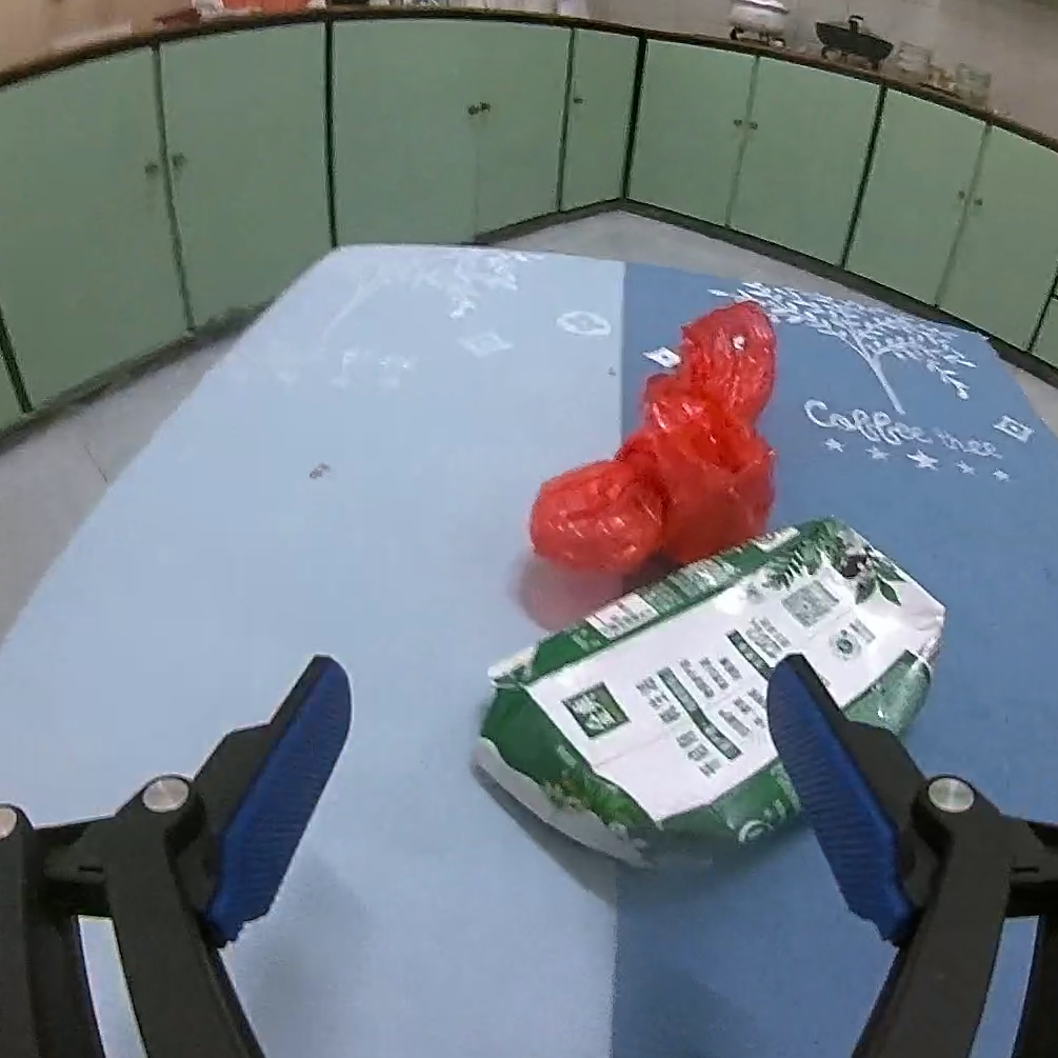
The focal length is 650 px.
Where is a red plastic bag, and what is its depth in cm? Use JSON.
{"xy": [687, 488], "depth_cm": 20.9}
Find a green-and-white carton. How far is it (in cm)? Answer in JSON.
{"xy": [629, 731], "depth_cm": 16.5}
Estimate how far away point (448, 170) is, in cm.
169.1
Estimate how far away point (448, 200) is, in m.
1.754
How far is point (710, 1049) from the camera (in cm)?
11.3
